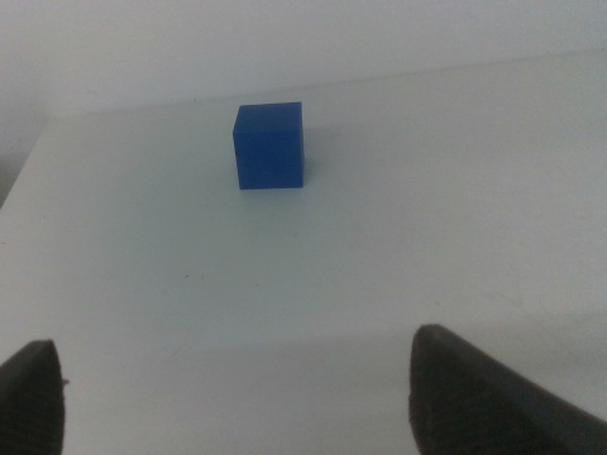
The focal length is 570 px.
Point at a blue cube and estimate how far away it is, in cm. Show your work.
Pixel: (269, 144)
Edge pixels: (268, 104), (268, 188)
Apparent size = 188 - 104 = 84 px
Physical size ≈ 6.5 cm
Distance = focal length · physical size / apparent size = 570 · 6.5 / 84 = 44.1 cm
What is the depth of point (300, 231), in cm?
38.9
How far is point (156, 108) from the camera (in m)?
0.612
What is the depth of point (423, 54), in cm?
57.9
